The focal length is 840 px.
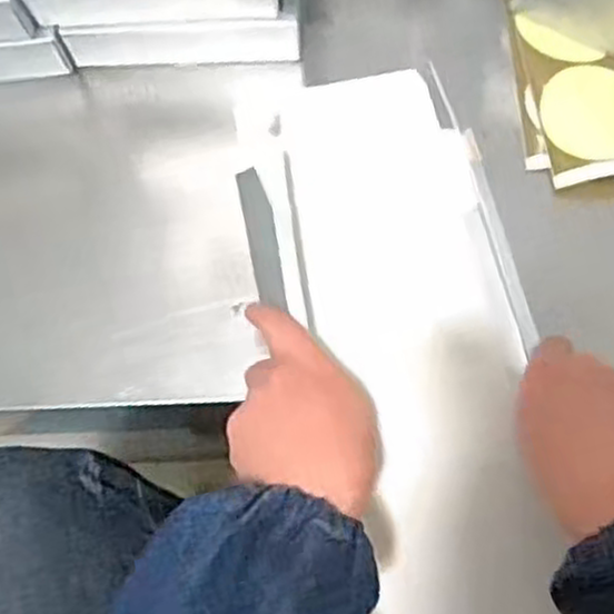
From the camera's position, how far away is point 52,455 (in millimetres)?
512

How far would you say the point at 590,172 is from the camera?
0.565 metres

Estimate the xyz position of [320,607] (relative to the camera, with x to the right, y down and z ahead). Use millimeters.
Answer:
(7, 127, 360)

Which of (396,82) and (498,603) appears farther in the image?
(396,82)

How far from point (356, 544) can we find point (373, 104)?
0.331 m

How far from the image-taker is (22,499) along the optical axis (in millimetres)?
474

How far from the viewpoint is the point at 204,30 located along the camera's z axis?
23.21 inches

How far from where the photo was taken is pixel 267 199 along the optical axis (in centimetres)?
52.4

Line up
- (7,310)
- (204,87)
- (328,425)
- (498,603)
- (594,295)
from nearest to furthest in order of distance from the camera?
(328,425), (498,603), (594,295), (204,87), (7,310)

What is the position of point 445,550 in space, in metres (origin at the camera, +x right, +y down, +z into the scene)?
(0.084, 0.146, 0.506)

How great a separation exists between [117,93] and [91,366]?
0.356m

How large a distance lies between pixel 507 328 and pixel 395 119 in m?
0.171

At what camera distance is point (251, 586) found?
355mm

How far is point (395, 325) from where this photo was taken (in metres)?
0.540

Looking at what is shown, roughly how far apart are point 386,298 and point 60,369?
1.510 ft

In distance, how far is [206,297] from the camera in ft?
3.131

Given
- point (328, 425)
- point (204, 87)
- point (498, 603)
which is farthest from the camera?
point (204, 87)

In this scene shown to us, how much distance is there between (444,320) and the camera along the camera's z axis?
21.13 inches

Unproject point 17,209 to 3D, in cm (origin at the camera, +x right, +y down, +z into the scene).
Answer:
(-26.7, -9.1, 80.6)

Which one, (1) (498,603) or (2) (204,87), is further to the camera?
(2) (204,87)

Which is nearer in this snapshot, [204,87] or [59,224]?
[204,87]

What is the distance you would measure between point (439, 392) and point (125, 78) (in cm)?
32.9

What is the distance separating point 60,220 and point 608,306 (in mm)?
525
